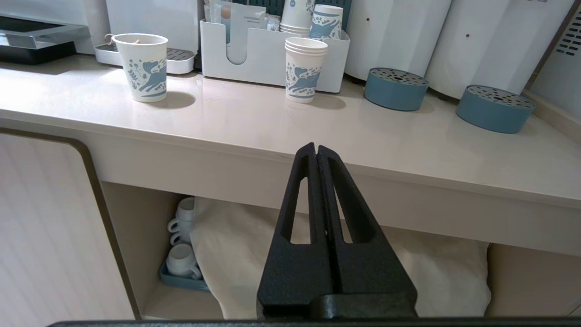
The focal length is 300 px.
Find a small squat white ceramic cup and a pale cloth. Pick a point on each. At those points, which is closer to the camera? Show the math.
Small squat white ceramic cup: at (305, 49), depth ~ 48.6 cm
Pale cloth: at (442, 260), depth ~ 65.4 cm
Compare the depths: 48.6 < 65.4
Closer: small squat white ceramic cup
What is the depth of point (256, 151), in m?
0.392
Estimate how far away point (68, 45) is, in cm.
59.9
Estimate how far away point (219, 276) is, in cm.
67.9
